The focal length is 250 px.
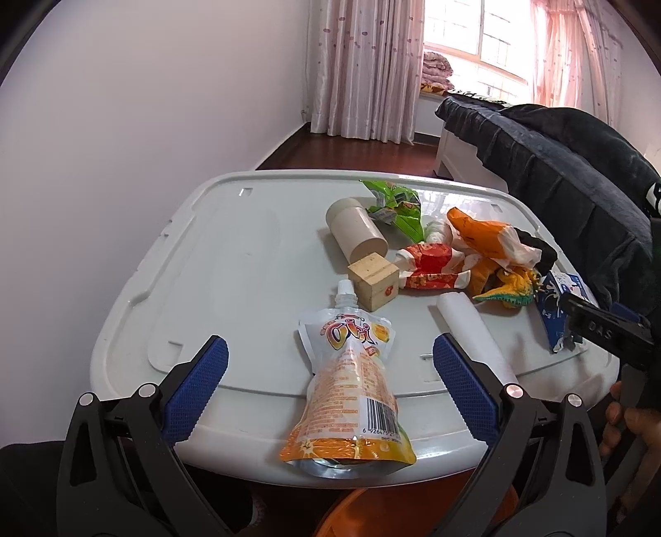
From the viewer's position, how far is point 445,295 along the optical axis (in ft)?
0.740

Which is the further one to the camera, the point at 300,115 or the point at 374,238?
the point at 300,115

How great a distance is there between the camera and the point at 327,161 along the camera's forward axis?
4.849 feet

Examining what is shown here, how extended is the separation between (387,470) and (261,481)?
0.094 meters

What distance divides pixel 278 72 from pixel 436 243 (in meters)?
1.373

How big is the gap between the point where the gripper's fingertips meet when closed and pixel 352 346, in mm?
30

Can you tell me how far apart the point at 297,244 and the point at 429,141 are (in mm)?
2066

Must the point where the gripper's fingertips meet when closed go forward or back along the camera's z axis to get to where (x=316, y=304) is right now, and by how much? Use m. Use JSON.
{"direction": "forward", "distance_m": 0.107}

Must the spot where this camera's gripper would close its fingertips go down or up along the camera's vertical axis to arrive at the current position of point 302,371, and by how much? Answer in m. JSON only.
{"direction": "down", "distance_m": 0.047}

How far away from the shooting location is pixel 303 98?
5.268 feet

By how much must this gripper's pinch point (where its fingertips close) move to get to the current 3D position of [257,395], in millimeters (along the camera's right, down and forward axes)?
(-56, 62, 40)

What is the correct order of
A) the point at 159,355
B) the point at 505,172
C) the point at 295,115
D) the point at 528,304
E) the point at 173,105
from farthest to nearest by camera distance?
the point at 295,115
the point at 505,172
the point at 173,105
the point at 528,304
the point at 159,355

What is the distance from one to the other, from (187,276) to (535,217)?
592 millimetres

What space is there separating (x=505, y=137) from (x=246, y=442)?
0.878 meters

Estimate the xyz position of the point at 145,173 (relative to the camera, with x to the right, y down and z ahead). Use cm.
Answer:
(-45.0, -22.8, 46.0)

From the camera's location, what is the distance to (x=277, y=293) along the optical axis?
0.806 feet

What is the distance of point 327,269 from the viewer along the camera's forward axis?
0.893 feet

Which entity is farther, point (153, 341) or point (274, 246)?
point (274, 246)

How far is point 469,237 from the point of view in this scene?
9.99 inches

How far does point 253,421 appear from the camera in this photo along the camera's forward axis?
15.5 centimetres

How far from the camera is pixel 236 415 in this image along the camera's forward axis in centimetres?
15.6

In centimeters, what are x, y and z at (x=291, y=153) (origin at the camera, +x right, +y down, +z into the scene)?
(-27.0, -74.8, 153.9)

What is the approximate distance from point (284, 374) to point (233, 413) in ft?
0.169

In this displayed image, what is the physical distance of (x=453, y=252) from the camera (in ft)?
0.825

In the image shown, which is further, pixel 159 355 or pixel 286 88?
pixel 286 88

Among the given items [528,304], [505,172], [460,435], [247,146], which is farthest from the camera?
[247,146]

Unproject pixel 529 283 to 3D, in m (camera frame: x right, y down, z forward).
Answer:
(0.229, 0.018, 0.229)
